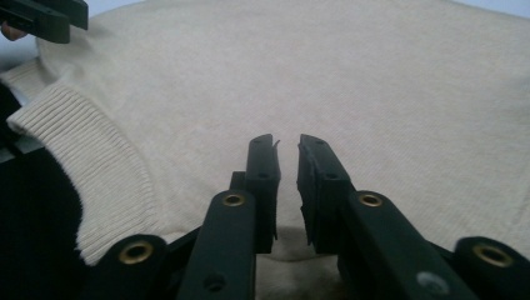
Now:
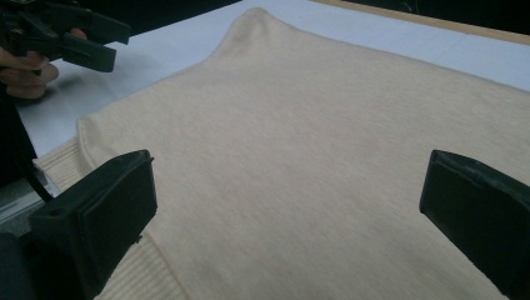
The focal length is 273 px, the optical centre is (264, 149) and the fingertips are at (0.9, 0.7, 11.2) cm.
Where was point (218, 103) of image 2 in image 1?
[170, 22]
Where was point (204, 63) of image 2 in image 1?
out of view
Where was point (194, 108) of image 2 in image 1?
[147, 26]
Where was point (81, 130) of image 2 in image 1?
[42, 48]
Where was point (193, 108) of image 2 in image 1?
[146, 26]
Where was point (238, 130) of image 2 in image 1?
[187, 41]
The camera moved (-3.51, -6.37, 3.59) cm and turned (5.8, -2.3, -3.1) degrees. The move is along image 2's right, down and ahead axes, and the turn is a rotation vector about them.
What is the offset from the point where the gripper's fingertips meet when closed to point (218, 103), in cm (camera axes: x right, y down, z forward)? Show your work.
In image 1: (170, 22)
Lens distortion: small
Corrected for the turn = (170, 22) rotated by (-5.8, 2.3, 3.1) degrees = (192, 51)
Shift in y = 51 - 103 = -52 px
Pixels from centre = 51 - 149 = -98 px
Depth = (focal length × move down - pixels from centre × move ahead) / shift = (273 × (-6.37) - (-98) × 3.59) / (-52) = (-1739.01 - (-351.82)) / (-52) = -1387.19 / (-52) = 26.7 cm
Right of the camera = (x - centre x) × depth / focal length = (218 - 264) × 26.7 / 273 = -4.5 cm
Down from the camera = (y - centre y) × depth / focal length = (103 - 149) × 26.7 / 273 = -4.5 cm
Offset = (right, down, depth) - fingertips = (-4.5, -4.5, 26.7) - (0.9, 0.7, 11.2) = (-5.4, -5.2, 15.5) cm
Is that point where the fingertips would close? no
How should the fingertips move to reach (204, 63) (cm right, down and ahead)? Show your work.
In image 1: out of view, so can't triangulate
Depth ≈ 32.0 cm
Right of the camera = (x - centre x) × depth / focal length = (204 - 264) × 32.0 / 273 = -7.0 cm
Down from the camera = (y - centre y) × depth / focal length = (63 - 149) × 32.0 / 273 = -10.1 cm
Offset = (right, down, depth) - fingertips = (-7.0, -10.1, 32.0) - (0.9, 0.7, 11.2) = (-7.9, -10.8, 20.8) cm
Is that point where the fingertips would close? no
